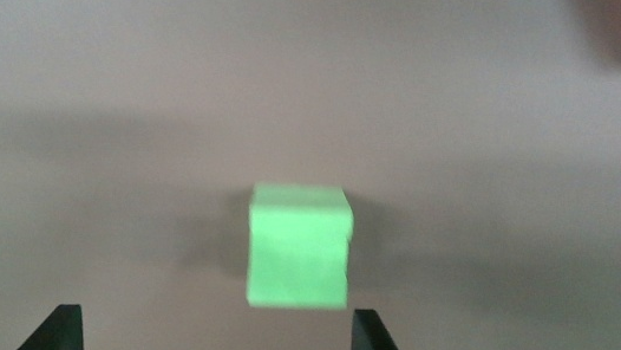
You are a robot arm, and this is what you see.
(1) How far should the hand move laterally to line up with the smooth green foam cube, in cm? Roughly is fine.
Solution: 4 cm right
(2) Would the hand remain short of the smooth green foam cube following a 6 cm forward move along its axis? True or false?
Solution: True
(3) Does the hand have to go higher or lower in its camera image to point at the smooth green foam cube?
Solution: Up
